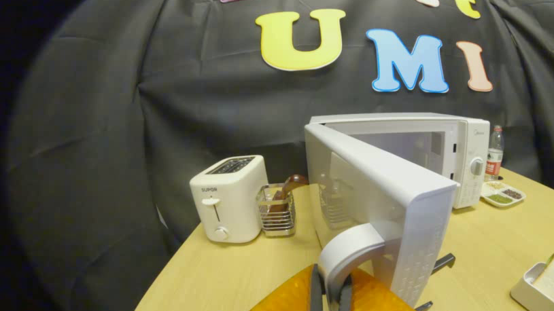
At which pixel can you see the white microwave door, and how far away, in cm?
(391, 208), 8.9 cm

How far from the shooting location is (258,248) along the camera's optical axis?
0.44m

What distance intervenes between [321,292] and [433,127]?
0.45 metres

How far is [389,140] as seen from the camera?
0.51 m

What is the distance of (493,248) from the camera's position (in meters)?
0.23

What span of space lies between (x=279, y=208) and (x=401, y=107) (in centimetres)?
64.6

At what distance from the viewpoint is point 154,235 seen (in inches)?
28.00

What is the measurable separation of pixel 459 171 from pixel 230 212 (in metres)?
0.55

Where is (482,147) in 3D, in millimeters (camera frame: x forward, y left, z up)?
(344, -481, 34)

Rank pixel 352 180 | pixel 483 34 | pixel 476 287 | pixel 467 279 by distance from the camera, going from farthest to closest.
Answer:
1. pixel 483 34
2. pixel 467 279
3. pixel 476 287
4. pixel 352 180

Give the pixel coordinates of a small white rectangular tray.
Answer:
(533, 298)

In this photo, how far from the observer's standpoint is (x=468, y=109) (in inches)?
26.80

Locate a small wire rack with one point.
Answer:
(277, 211)

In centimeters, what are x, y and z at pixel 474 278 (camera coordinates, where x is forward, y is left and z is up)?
(18.8, -31.4, -23.8)

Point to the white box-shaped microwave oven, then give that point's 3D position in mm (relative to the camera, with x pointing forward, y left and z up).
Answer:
[428, 147], at (466, -390, 31)

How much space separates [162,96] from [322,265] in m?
0.91

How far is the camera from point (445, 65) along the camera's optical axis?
2.207 ft

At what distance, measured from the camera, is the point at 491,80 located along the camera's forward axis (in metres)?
0.63

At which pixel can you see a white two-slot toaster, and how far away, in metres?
(228, 197), 0.448 metres

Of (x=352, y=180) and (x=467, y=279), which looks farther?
(x=467, y=279)

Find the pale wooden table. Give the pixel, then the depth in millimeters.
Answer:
(217, 276), 359 millimeters

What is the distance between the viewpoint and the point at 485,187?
454 millimetres
